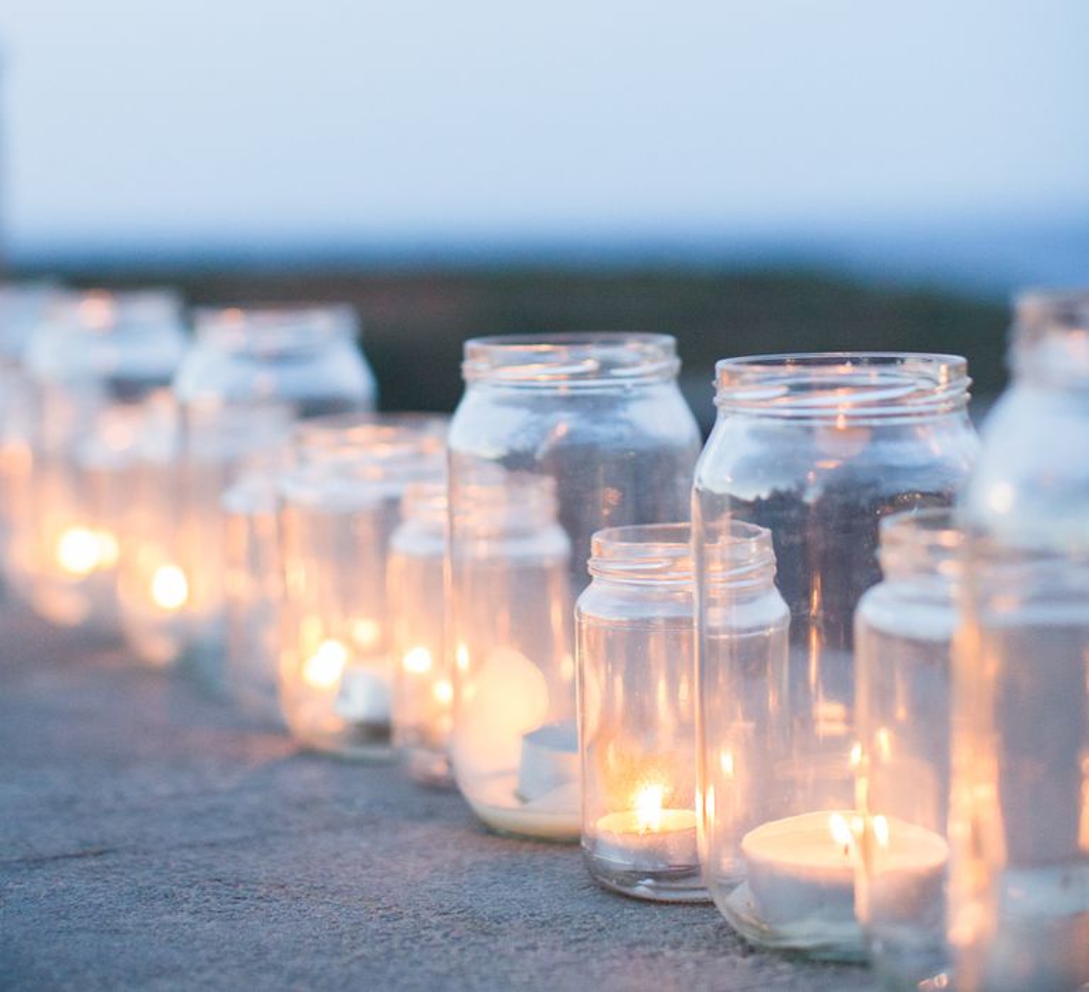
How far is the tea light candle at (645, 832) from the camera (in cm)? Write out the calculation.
Edges: (594, 827), (696, 827)
True span: about 11.2 cm
Span in the image = 696 - 594 = 102 px
Focal length: about 1810 px
Distance = focal length * true span / span in the image = 1810 * 11.2 / 102 = 198.7 cm
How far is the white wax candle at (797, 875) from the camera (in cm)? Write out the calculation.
Edges: (800, 814), (799, 921)
True span: about 10.3 cm
Span in the image = sqrt((800 - 799)^2 + (921 - 814)^2) = 107 px
Distance = focal length * true span / span in the image = 1810 * 10.3 / 107 = 174.2 cm
